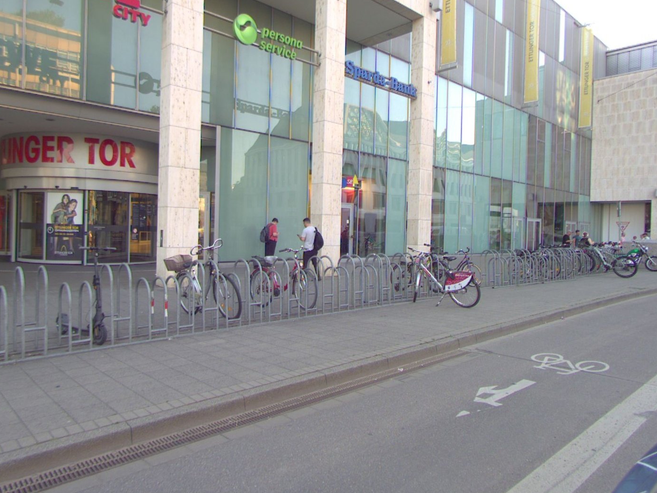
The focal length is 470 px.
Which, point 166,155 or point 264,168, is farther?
point 264,168

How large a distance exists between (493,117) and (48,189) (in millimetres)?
24207

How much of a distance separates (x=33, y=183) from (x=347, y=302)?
461 inches

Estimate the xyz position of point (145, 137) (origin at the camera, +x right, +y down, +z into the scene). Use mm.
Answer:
(-6209, -3530, 15201)

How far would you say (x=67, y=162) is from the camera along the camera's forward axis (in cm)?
1397

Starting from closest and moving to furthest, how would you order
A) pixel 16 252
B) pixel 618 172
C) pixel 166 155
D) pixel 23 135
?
pixel 166 155
pixel 23 135
pixel 16 252
pixel 618 172

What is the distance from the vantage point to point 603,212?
43419 mm

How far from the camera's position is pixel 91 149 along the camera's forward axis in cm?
1421

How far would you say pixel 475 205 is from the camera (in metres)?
27.6

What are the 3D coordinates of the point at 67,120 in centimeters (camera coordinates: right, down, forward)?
(-749, -347, 1263)

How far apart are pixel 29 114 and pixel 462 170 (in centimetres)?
2112

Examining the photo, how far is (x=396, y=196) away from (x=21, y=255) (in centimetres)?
1600

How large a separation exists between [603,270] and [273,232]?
12647mm

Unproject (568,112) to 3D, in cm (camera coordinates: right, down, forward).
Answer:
(1770, -968, 3698)

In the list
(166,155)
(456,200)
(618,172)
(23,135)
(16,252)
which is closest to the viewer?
(166,155)

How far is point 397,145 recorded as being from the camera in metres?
22.1

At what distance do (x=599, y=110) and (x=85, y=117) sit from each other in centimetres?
4151

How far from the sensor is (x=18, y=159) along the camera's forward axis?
14002 mm

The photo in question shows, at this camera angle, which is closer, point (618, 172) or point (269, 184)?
point (269, 184)

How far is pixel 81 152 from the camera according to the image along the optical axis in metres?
14.1

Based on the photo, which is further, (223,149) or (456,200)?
(456,200)

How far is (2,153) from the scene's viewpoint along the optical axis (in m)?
14.6

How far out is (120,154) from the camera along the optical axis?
14.7 metres
